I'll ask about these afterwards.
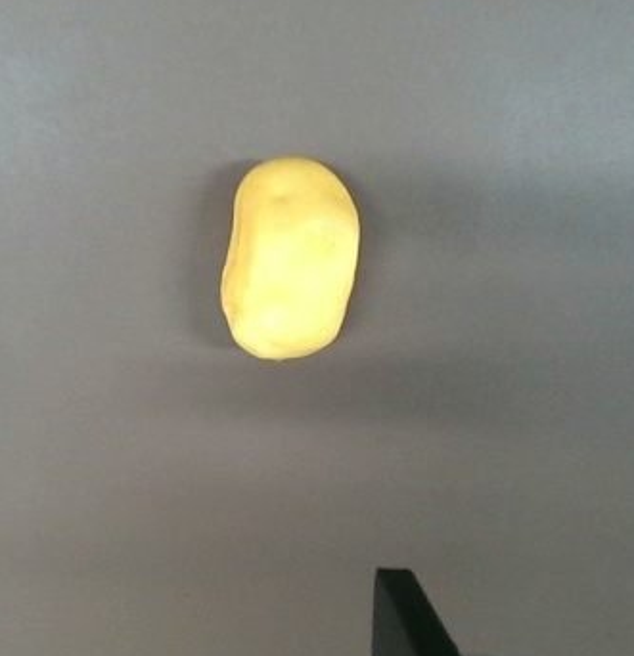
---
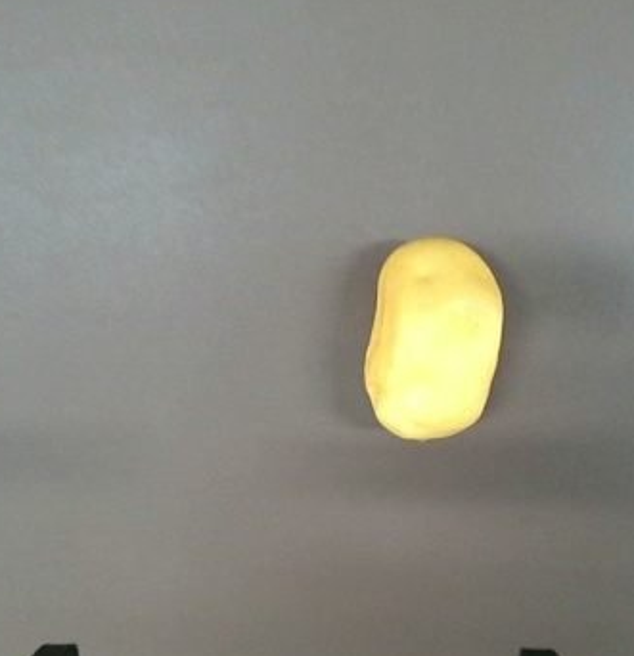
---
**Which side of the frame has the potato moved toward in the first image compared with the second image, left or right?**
Left.

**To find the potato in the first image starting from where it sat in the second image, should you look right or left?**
Left.

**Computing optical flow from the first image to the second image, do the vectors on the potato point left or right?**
Right.

